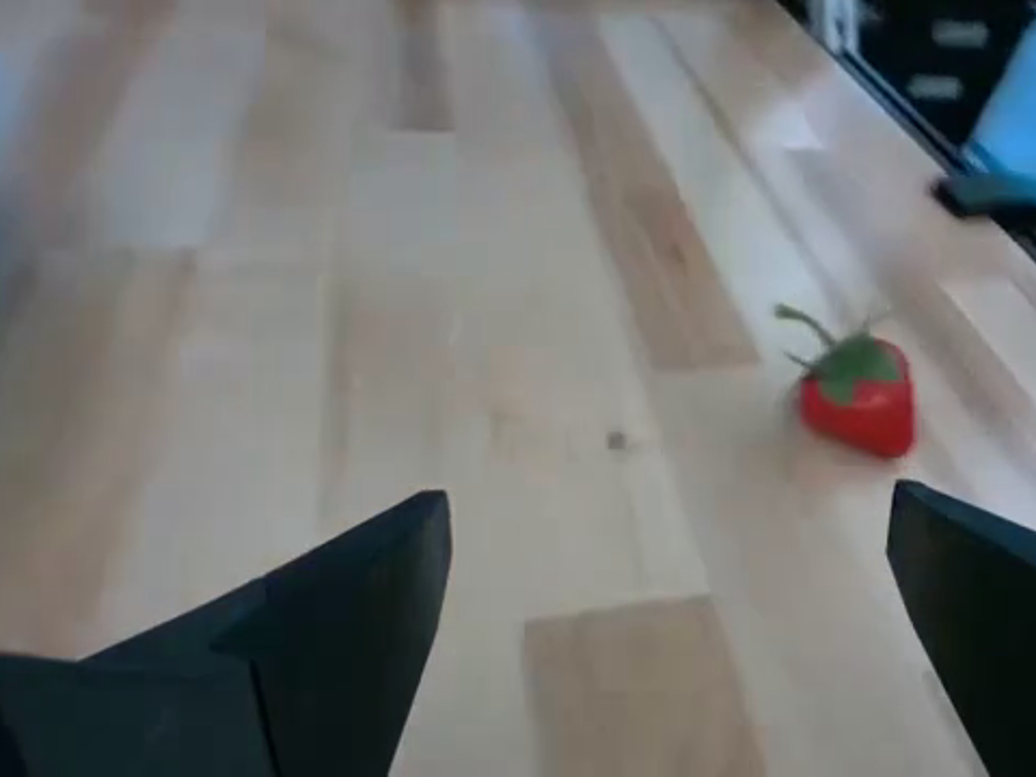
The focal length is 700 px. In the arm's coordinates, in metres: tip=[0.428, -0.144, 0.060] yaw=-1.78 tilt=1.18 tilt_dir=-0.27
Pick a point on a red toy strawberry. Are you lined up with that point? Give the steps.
Red toy strawberry: pixel (855, 380)
Spot straight below the gripper: (610, 690)
Gap right in the picture: about 0.064 m
Gap up in the picture: about 0.076 m
Picture right, in the arm's axes = (cos(yaw), sin(yaw)) = (cos(-1.78), sin(-1.78)) = (-0.208, -0.978)
Picture up, in the arm's axes = (-sin(yaw), cos(yaw)) = (0.978, -0.208)
Move = gap right * picture right + gap up * picture up = 0.064 * (-0.208, -0.978) + 0.076 * (0.978, -0.208) = (0.061, -0.078) m
Goal = tip + move = (0.428, -0.144) + (0.061, -0.078) = (0.489, -0.222) m
Length of the move = sqrt(0.061^2 + (-0.078)^2) = 0.099 m
Lined up (within 0.02 m)? 0.099 >= 0.02, so no
